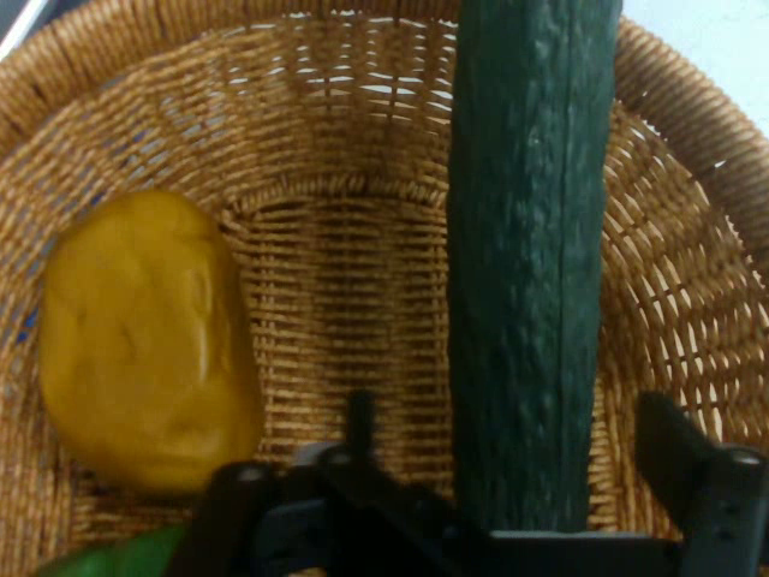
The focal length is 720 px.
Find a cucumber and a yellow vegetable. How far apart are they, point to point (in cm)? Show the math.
Cucumber: at (529, 239), depth ≈ 17.1 cm
Yellow vegetable: at (144, 337), depth ≈ 20.1 cm
Offset across the image ≈ 10.3 cm
Depth offset = 20.1 - 17.1 = 3.0 cm
Distance = √(offset across the image² + depth offset²) = √(10.3² + 3.0²) = 10.7 cm
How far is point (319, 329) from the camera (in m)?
0.252
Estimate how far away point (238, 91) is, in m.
0.243
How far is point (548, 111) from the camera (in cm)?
16.7
